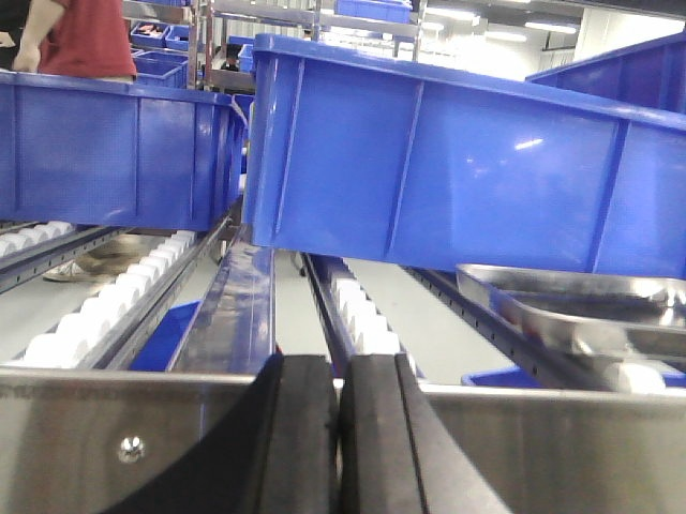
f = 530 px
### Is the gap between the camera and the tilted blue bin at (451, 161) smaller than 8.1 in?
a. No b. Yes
a

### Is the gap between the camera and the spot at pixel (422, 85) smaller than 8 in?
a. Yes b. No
b

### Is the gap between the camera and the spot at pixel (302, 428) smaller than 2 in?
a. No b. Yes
a

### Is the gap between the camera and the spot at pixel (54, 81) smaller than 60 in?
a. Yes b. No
a

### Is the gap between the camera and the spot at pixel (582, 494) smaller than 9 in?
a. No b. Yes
b

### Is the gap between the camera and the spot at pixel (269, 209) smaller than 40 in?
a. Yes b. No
a

